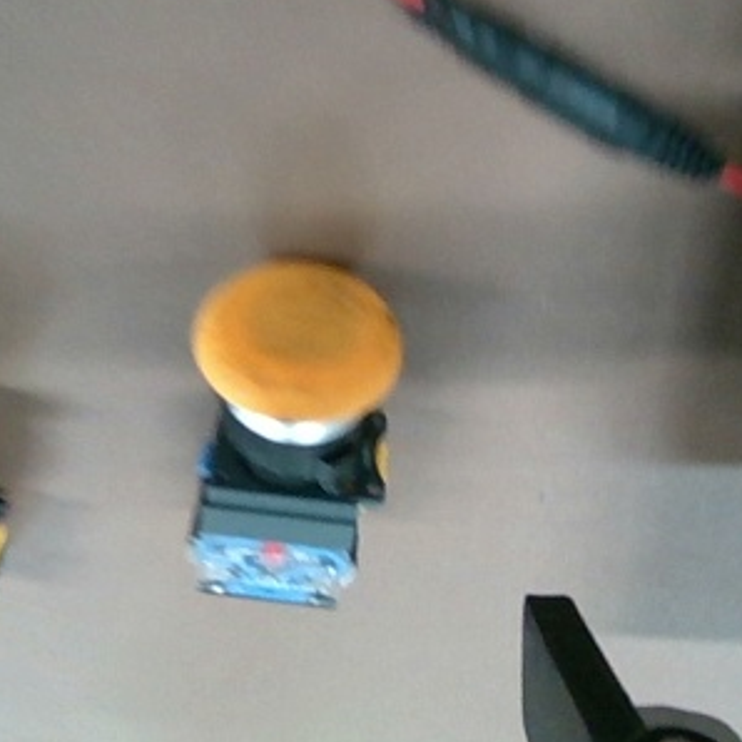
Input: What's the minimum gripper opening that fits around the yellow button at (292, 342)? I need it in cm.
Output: Maybe 3.9 cm.
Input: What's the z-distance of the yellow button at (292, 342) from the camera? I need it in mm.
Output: Around 180 mm.
